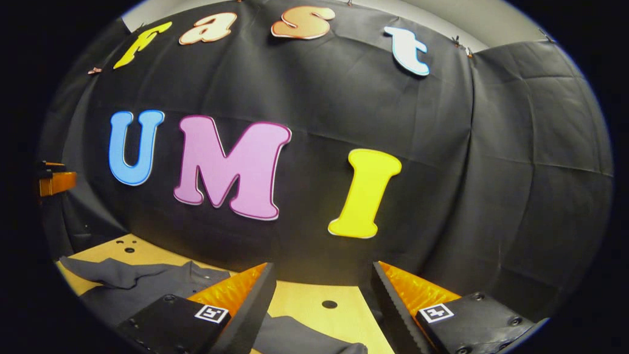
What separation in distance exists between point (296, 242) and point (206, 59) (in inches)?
29.13

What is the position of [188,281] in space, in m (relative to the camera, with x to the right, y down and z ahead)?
(-0.436, 0.400, 0.471)

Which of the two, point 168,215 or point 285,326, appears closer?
point 285,326

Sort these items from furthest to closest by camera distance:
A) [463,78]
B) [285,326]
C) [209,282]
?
[463,78]
[209,282]
[285,326]

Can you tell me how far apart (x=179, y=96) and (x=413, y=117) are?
76.2 cm

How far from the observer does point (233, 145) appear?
0.509m

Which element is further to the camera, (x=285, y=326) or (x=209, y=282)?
(x=209, y=282)

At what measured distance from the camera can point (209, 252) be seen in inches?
23.05

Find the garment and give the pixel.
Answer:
[131, 286]

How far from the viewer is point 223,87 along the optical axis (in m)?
0.485

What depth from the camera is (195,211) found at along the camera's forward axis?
0.536m

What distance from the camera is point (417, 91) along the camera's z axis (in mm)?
552

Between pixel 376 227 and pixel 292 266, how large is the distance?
321 mm

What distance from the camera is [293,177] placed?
0.535 meters

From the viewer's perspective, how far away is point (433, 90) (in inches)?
22.10

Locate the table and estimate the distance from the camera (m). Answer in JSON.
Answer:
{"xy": [307, 313], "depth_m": 0.458}

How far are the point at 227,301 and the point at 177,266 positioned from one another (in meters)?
0.712

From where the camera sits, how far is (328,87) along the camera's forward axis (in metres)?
0.520

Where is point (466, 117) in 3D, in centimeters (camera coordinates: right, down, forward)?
(60.7, -28.0, 57.3)
